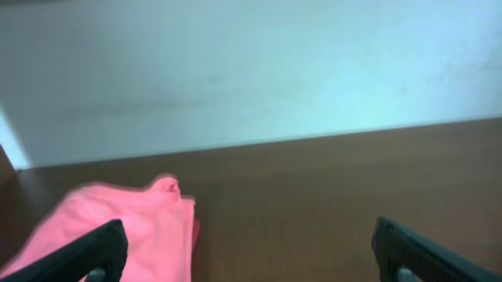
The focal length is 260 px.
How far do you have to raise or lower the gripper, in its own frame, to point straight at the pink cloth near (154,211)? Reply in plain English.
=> The up/down offset of the pink cloth near (154,211) from the tool axis, in the end effector's frame, is 15.2 centimeters down.
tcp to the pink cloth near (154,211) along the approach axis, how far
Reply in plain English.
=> Measured along the approach axis, the fingertips are short of the pink cloth near (154,211) by 18.1 centimeters.
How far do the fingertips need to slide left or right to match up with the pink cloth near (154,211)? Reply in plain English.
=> The arm's lateral step to align the jaws with the pink cloth near (154,211) is 12.5 centimeters left.
